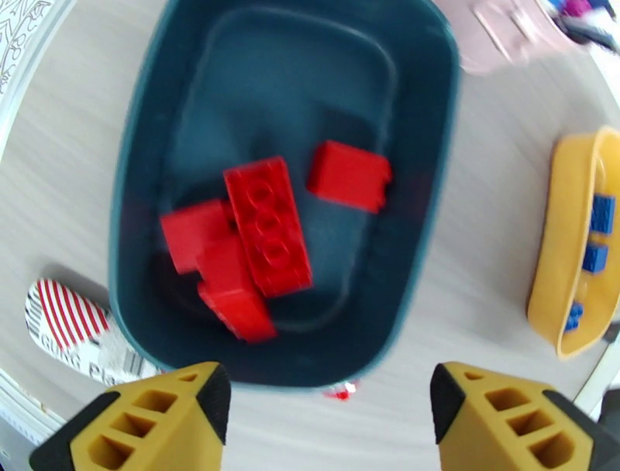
Query: the camera and point (445,139) more than 40 centimeters apart?
Options: No | Yes
Result: No
Query: What is the distance between the camera and point (331,315)?
Options: 4.4 centimeters | 23.3 centimeters | 13.4 centimeters | 7.7 centimeters
Result: 23.3 centimeters
Query: Can you tell how far point (460,441) is from the camera?
Options: 6.5 centimeters | 9.2 centimeters
Result: 6.5 centimeters
Query: Of the two, point (417,64) and point (503,321), which is closest to the camera?
Options: point (503,321) | point (417,64)
Result: point (417,64)
Query: Give me the range from the camera to point (87,163).
Options: 17.7 centimeters | 35.5 centimeters
Result: 17.7 centimeters
Query: Please tell me the depth of point (511,147) as seen from the camera.
Options: 25.2 centimeters | 13.4 centimeters
Result: 25.2 centimeters
